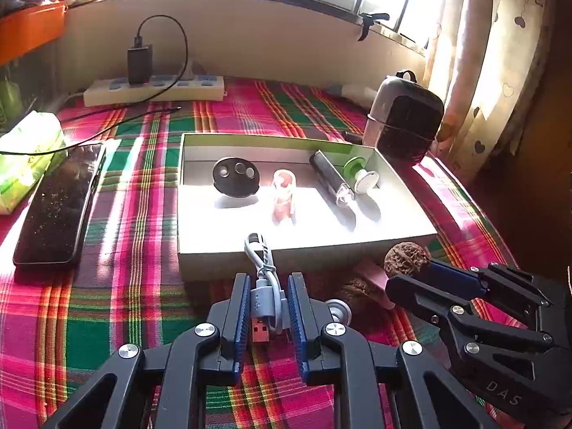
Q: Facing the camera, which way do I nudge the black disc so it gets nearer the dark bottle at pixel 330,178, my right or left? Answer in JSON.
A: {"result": "left"}
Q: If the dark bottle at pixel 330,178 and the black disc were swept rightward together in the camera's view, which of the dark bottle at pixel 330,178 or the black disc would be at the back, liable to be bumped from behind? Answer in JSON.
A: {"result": "the black disc"}
